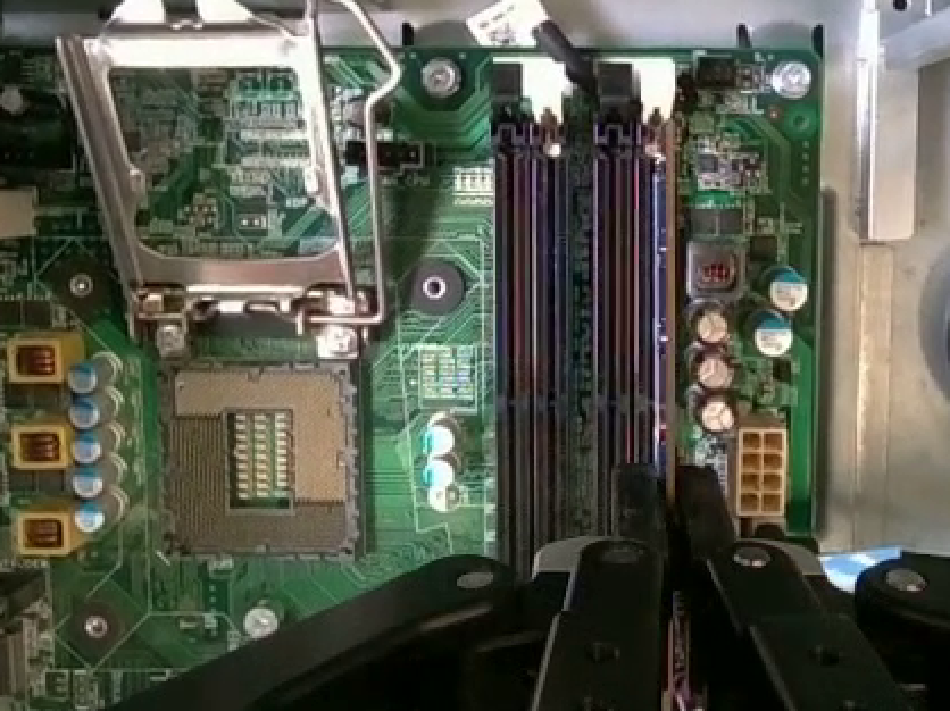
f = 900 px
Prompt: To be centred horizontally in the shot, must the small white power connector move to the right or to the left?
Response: left

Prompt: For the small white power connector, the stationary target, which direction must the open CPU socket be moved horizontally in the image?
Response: right

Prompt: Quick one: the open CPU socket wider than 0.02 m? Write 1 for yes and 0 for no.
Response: 1

